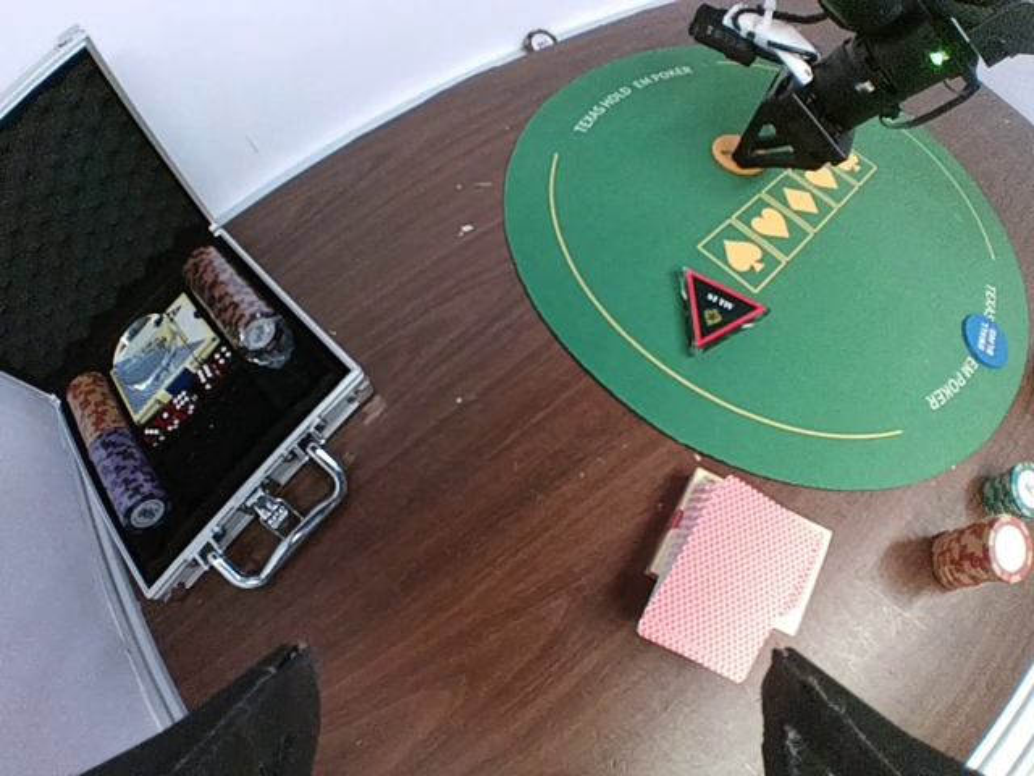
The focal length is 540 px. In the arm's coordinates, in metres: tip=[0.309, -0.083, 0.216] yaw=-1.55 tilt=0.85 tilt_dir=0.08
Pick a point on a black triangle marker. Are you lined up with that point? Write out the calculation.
Black triangle marker: pixel (719, 311)
Going straight down, the gripper lands at: (562, 653)
Error right in the picture ≈ 0.109 m
Error up in the picture ≈ 0.209 m
Picture right, in the arm's axes = (cos(yaw), sin(yaw)) = (cos(-1.55), sin(-1.55)) = (0.021, -1.000)
Picture up, in the arm's axes = (-sin(yaw), cos(yaw)) = (1.000, 0.021)
Move = error right × picture right + error up × picture up = 0.109 × (0.021, -1.000) + 0.209 × (1.000, 0.021) = (0.211, -0.105) m
Goal = tip + move = (0.309, -0.083) + (0.211, -0.105) = (0.520, -0.188) m
Distance to move = √(0.211² + (-0.105)²) = 0.236 m
Lined up (within 0.02 m)? 0.236 ≥ 0.02, so no
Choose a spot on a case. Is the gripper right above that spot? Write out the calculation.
Case: pixel (102, 219)
Going straight down, the gripper lands at: (562, 653)
Error right in the picture ≈ -0.312 m
Error up in the picture ≈ 0.247 m
Picture right, in the arm's axes = (cos(yaw), sin(yaw)) = (cos(-1.55), sin(-1.55)) = (0.021, -1.000)
Picture up, in the arm's axes = (-sin(yaw), cos(yaw)) = (1.000, 0.021)
Move = error right × picture right + error up × picture up = -0.312 × (0.021, -1.000) + 0.247 × (1.000, 0.021) = (0.240, 0.317) m
Goal = tip + move = (0.309, -0.083) + (0.240, 0.317) = (0.549, 0.234) m
Distance to move = √(0.240² + 0.317²) = 0.398 m
Lined up (within 0.02 m)? 0.398 ≥ 0.02, so no
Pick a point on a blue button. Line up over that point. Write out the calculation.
Blue button: pixel (986, 340)
Going straight down, the gripper lands at: (562, 653)
Error right in the picture ≈ 0.351 m
Error up in the picture ≈ 0.195 m
Picture right, in the arm's axes = (cos(yaw), sin(yaw)) = (cos(-1.55), sin(-1.55)) = (0.021, -1.000)
Picture up, in the arm's axes = (-sin(yaw), cos(yaw)) = (1.000, 0.021)
Move = error right × picture right + error up × picture up = 0.351 × (0.021, -1.000) + 0.195 × (1.000, 0.021) = (0.202, -0.347) m
Goal = tip + move = (0.309, -0.083) + (0.202, -0.347) = (0.511, -0.430) m
Distance to move = √(0.202² + (-0.347)²) = 0.402 m
Already lined up (within 0.02 m)? 0.402 ≥ 0.02, so no
